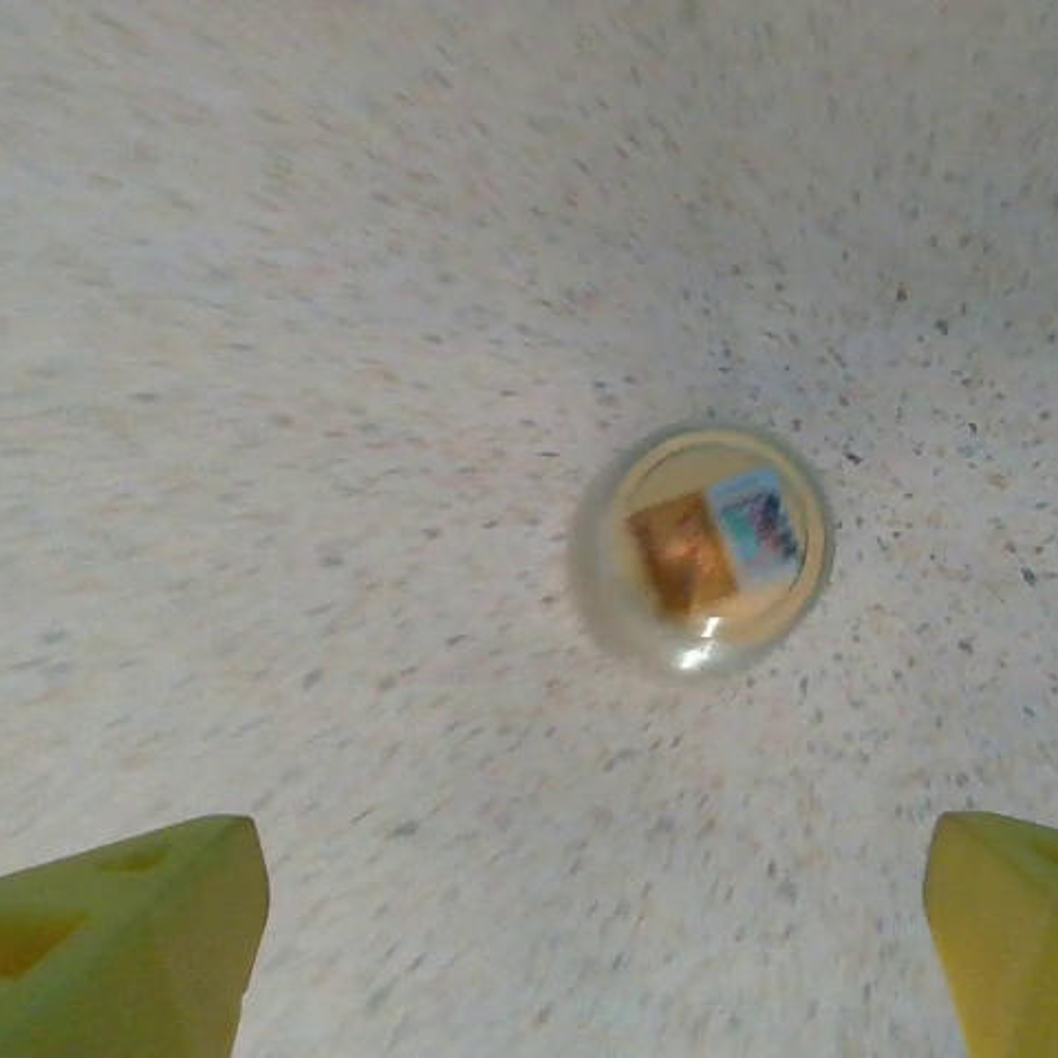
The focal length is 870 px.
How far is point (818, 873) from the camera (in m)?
0.225
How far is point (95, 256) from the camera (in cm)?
24.6
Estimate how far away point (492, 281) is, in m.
0.245
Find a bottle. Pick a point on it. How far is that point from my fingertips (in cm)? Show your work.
Where the fingertips would meet: at (593, 858), depth ≈ 9.3 cm
Bottle: at (704, 545), depth ≈ 23.5 cm
Ahead = object depth - fingertip depth = 23.5 - 9.3 = 14.2 cm
Right of the fingertips ≈ 3.2 cm
Down from the fingertips ≈ -3.3 cm
Total distance = sqrt(ahead^2 + right^2 + down^2) = sqrt(14.2^2 + 3.2^2 + (-3.3)^2) = 14.9 cm
